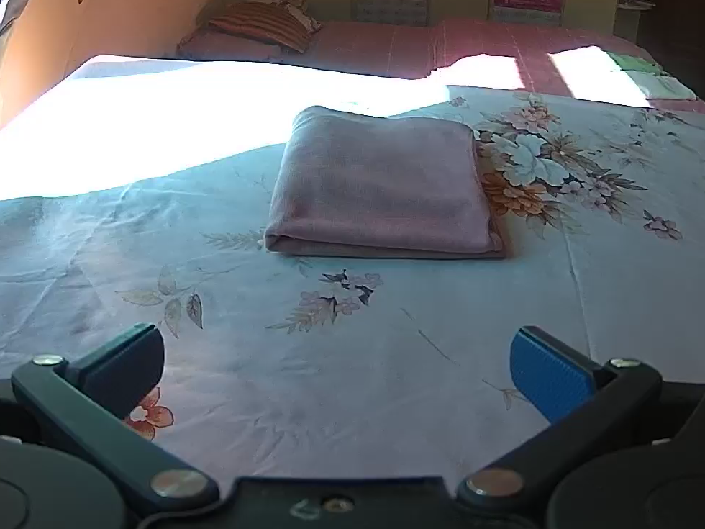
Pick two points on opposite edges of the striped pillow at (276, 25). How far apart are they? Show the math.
Real size: about 36.8 cm
Edge pixels: (223, 11), (310, 34)
Size in the image = sqrt((310 - 223)^2 + (34 - 11)^2) = 90 px
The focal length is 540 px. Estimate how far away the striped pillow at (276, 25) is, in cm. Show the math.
Distance = focal length * real size / size in the image = 540 * 36.8 / 90 = 220.8 cm
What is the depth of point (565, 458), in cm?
6.5
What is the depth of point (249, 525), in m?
0.05
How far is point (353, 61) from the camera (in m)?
1.94
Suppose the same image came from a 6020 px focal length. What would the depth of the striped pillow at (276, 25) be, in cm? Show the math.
Distance = focal length * real size / size in the image = 6020 * 36.8 / 90 = 2461.5 cm
